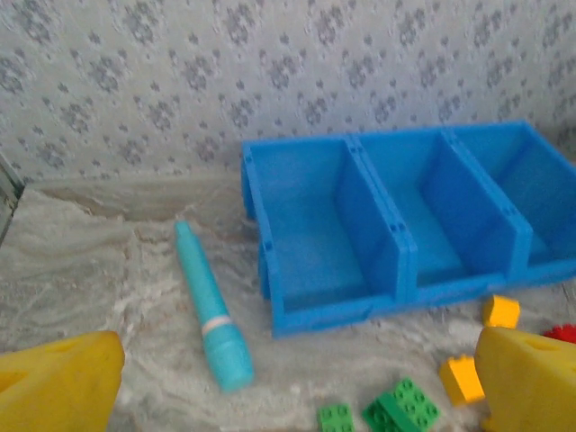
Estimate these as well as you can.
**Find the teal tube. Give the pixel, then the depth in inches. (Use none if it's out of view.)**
x=211, y=310, 15.5 in

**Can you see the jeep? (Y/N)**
N

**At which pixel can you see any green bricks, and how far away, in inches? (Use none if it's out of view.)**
x=400, y=409, 13.8 in

